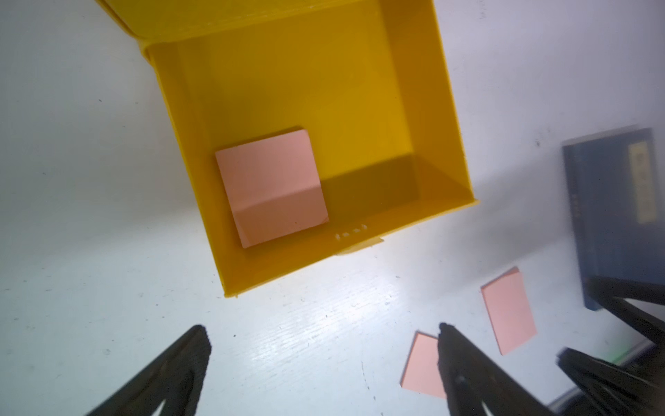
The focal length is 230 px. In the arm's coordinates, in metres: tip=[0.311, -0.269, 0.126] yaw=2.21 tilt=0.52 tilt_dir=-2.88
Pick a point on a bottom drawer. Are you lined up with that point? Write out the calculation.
Bottom drawer: at (449, 144)
Where the gripper would land: (301, 266)
Error right in the picture: about 0.112 m
Error up in the picture: about 0.097 m
Picture right, in the arm's axes = (cos(yaw), sin(yaw)) = (cos(2.21), sin(2.21)) = (-0.597, 0.803)
Picture up, in the arm's axes = (-sin(yaw), cos(yaw)) = (-0.803, -0.597)
Move = error right * picture right + error up * picture up = 0.112 * (-0.597, 0.803) + 0.097 * (-0.803, -0.597) = (-0.145, 0.032) m
Goal = tip + move = (0.311, -0.269) + (-0.145, 0.032) = (0.166, -0.237) m
Length of the move = sqrt((-0.145)^2 + 0.032^2) = 0.148 m
Lined up (within 0.02 m)? 0.148 >= 0.02, so no
